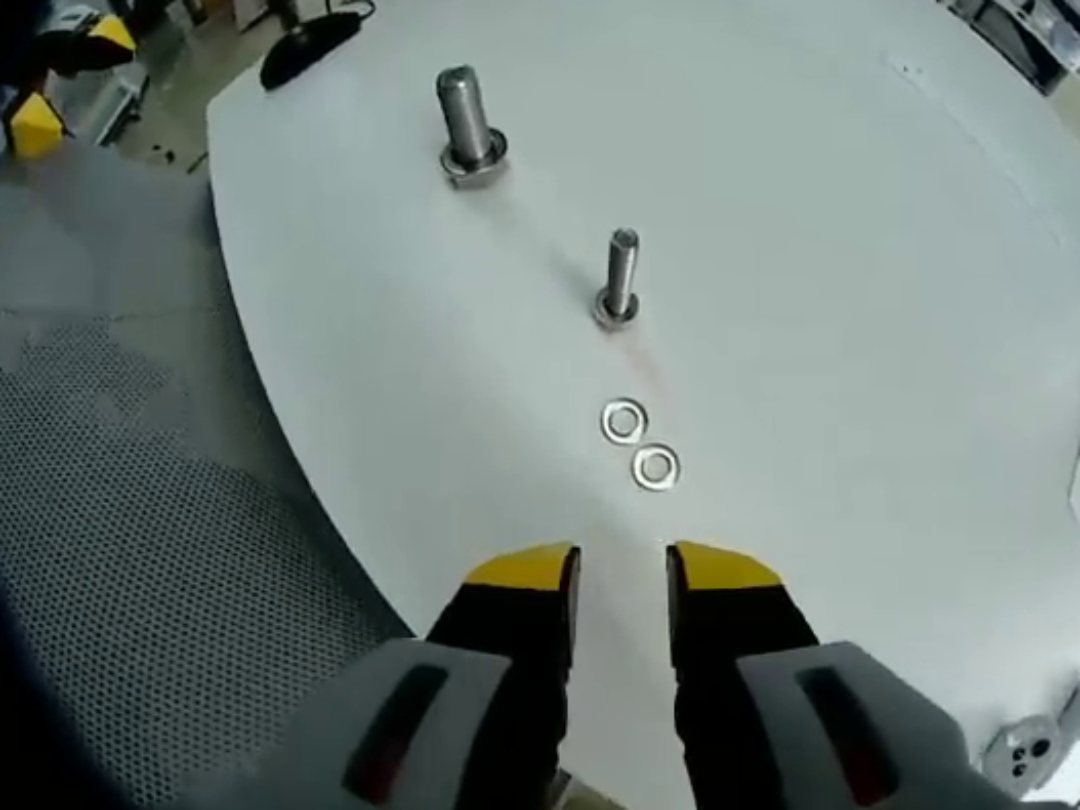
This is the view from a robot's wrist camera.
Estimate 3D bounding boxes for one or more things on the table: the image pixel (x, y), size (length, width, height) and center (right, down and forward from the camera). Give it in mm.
- metal bolt: [617, 304]; [16, 13, 60]; [30, -46, 157] mm

